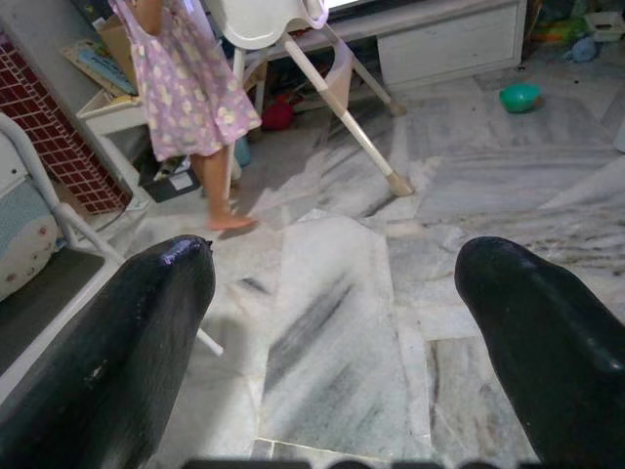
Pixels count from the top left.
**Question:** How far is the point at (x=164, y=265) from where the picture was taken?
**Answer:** Roughly 3.0 in.

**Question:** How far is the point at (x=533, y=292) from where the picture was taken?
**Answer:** Roughly 3.0 in.

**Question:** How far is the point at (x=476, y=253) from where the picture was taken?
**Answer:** Roughly 3.8 in.

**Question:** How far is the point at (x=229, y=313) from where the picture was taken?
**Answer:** Roughly 41.8 in.

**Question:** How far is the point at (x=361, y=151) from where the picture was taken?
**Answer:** Roughly 57.2 in.

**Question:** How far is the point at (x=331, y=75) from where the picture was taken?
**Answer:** Roughly 45.1 in.

